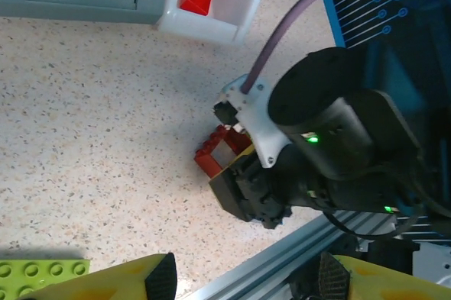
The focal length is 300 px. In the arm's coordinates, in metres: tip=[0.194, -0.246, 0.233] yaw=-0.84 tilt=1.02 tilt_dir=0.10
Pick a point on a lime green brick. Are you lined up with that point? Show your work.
Lime green brick: at (23, 277)
Spot straight below the gripper: (66, 254)
Offset right in the image ≈ -0.030 m
Offset up in the image ≈ -0.015 m
Image right, in the arm's axes = (cos(yaw), sin(yaw)) = (cos(-0.84), sin(-0.84)) = (0.667, -0.745)
Image up, in the arm's axes = (-sin(yaw), cos(yaw)) = (0.745, 0.667)
Move = offset right · image right + offset up · image up = -0.030 · (0.667, -0.745) + (-0.015) · (0.745, 0.667) = (-0.031, 0.012) m
Target = tip + move = (0.194, -0.246) + (-0.031, 0.012) = (0.163, -0.234) m
Distance to move = √((-0.031)² + 0.012²) = 0.033 m
Lined up (within 0.02 m)? 0.033 ≥ 0.02, so no
